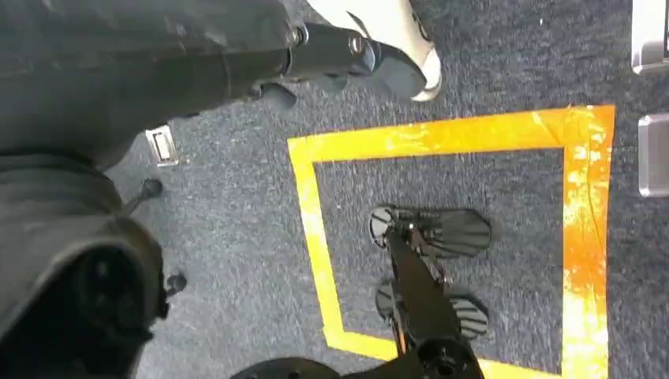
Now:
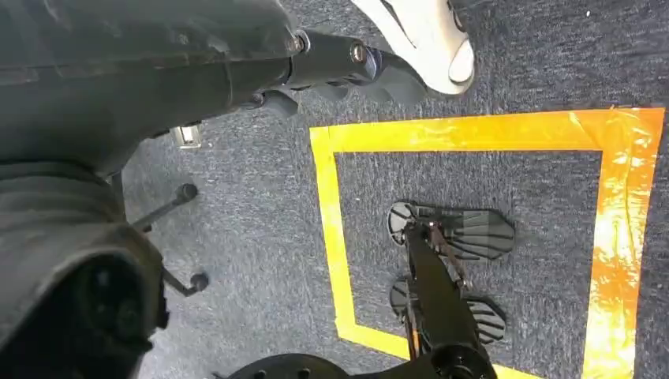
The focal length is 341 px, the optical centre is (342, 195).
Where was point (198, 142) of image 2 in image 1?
[175, 159]
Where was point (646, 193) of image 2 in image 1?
[605, 184]
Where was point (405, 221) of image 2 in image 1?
[385, 225]
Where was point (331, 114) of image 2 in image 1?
[308, 125]
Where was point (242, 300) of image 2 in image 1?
[228, 316]
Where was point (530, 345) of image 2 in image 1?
[512, 337]
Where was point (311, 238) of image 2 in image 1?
[294, 249]
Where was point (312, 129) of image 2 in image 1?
[289, 140]
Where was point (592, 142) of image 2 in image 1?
[554, 140]
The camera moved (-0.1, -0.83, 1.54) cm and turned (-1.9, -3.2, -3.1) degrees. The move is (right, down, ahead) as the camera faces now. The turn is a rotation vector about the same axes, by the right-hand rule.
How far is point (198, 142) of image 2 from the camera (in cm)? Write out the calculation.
Same point in image 1: (175, 159)
Lens distortion: small
With the camera's turn undone = (175, 159) rotated by (1.9, 3.2, 3.1) degrees = (200, 140)
Parallax in x = 200 - 198 = 2 px, too small to triangulate
Depth ≈ 113.9 cm
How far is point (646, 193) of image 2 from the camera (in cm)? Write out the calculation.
Same point in image 1: (605, 184)
Lens distortion: small
With the camera's turn undone = (605, 184) rotated by (1.9, 3.2, 3.1) degrees = (638, 187)
Parallax in x = 638 - 646 = -8 px, too small to triangulate
Depth ≈ 55.6 cm
